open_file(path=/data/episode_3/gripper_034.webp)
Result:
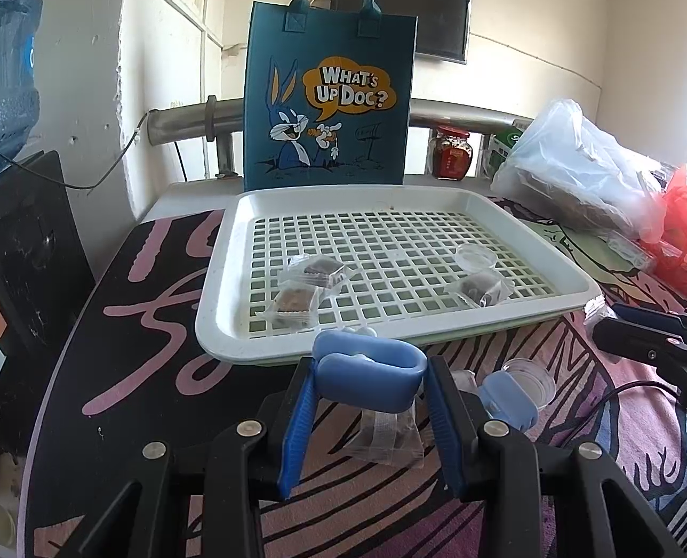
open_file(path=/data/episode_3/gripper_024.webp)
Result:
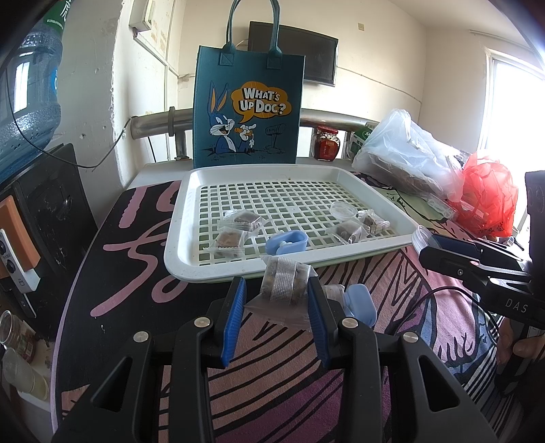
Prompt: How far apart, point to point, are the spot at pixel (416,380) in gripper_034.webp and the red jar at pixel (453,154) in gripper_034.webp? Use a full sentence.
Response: As the crow flies, the spot at pixel (416,380) in gripper_034.webp to the red jar at pixel (453,154) in gripper_034.webp is 556 millimeters.

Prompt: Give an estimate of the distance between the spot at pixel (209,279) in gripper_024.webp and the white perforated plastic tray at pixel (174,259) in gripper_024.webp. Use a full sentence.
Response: The distance separating the spot at pixel (209,279) in gripper_024.webp and the white perforated plastic tray at pixel (174,259) in gripper_024.webp is roughly 39 millimeters.

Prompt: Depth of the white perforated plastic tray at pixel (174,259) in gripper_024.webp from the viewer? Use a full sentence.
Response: The white perforated plastic tray at pixel (174,259) in gripper_024.webp appears at a camera distance of 164 millimeters.

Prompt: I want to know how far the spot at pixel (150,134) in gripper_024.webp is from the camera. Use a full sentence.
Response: Measured from the camera, the spot at pixel (150,134) in gripper_024.webp is 445 millimeters away.

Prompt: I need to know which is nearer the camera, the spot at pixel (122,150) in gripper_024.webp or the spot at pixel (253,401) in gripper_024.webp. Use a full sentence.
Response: In the depth comparison of the spot at pixel (122,150) in gripper_024.webp and the spot at pixel (253,401) in gripper_024.webp, the closer one is the spot at pixel (253,401) in gripper_024.webp.

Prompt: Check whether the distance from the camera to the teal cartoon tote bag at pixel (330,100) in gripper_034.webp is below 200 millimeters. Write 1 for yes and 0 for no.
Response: 0

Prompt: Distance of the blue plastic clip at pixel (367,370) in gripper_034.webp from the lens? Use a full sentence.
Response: The camera sees the blue plastic clip at pixel (367,370) in gripper_034.webp at a depth of 107 millimeters.

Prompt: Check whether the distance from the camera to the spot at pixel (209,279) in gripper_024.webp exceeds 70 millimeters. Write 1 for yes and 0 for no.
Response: 1

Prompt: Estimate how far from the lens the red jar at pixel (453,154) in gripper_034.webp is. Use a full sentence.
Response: The scene depth at the red jar at pixel (453,154) in gripper_034.webp is 559 millimeters.

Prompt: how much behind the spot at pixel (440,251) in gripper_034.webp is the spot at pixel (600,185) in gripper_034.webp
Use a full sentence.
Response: Relative to the camera, the spot at pixel (600,185) in gripper_034.webp is deeper than the spot at pixel (440,251) in gripper_034.webp by 88 millimeters.

